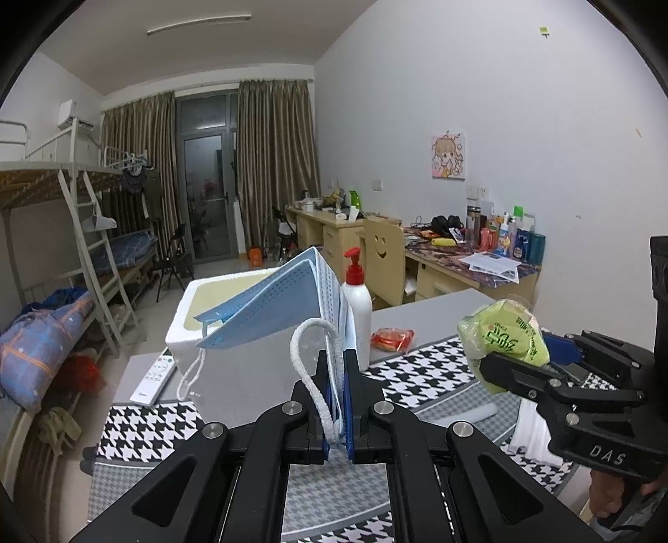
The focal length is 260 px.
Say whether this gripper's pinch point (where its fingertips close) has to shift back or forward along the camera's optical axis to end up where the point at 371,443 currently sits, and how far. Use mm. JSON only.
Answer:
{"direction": "back", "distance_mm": 63}

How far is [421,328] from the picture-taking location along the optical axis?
528 mm

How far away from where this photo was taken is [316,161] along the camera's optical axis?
11.494 feet

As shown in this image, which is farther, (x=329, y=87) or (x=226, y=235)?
(x=226, y=235)

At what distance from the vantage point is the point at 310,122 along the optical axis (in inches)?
128.07

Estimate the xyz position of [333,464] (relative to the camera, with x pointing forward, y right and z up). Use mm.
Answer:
(256, -3, -206)

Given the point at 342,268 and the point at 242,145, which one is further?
the point at 242,145

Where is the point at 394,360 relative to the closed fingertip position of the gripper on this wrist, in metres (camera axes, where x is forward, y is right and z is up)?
(0.307, 0.104, -0.088)

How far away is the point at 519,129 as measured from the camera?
2.824 feet

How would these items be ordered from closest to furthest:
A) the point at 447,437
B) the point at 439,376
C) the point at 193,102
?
the point at 447,437 < the point at 439,376 < the point at 193,102

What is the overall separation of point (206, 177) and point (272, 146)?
3.496 feet

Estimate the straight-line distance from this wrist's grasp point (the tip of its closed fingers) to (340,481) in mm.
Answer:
207

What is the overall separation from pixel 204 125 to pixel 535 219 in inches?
159.29

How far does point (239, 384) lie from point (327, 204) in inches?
113.15

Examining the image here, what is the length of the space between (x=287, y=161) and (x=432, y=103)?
2.535m

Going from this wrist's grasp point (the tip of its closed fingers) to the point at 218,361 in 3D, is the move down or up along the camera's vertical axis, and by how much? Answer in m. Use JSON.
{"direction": "down", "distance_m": 0.037}

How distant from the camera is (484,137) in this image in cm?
108.6

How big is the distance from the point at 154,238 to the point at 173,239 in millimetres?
914

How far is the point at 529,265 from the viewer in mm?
940

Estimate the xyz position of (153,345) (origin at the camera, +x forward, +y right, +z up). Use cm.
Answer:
(164.9, -145.4, -43.1)

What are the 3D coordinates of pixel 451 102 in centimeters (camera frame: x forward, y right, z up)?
(118.6, 73.8, 120.1)

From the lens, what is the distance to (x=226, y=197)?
3391 mm

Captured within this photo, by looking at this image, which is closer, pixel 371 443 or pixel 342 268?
pixel 371 443

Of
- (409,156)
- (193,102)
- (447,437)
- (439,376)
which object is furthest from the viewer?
(193,102)

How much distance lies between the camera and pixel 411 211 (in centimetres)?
189.2

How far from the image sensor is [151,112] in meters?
2.237

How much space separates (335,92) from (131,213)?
3.228m
